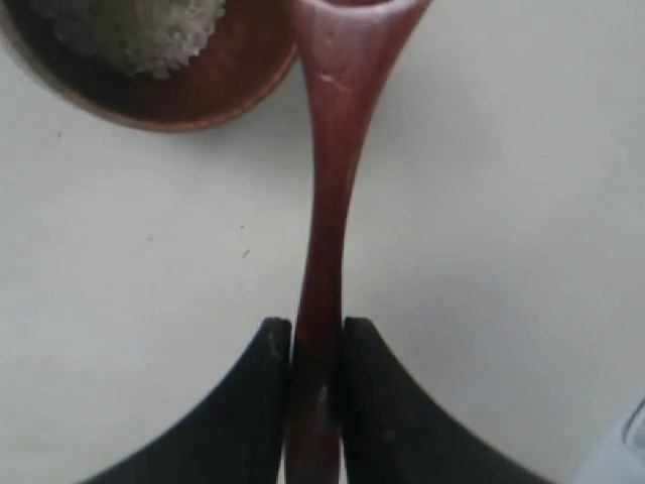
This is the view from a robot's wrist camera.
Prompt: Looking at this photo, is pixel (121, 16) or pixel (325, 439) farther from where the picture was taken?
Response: Pixel (121, 16) is further away.

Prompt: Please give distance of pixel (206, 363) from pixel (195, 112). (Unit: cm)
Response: About 14.9 cm, straight-line.

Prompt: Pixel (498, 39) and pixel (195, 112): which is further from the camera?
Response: I think pixel (498, 39).

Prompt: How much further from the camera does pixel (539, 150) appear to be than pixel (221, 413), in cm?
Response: It's 21.3 cm farther away.

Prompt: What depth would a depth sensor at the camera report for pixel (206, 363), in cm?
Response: Roughly 23.5 cm.

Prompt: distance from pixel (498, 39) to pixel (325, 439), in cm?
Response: Around 21.3 cm, point to point.

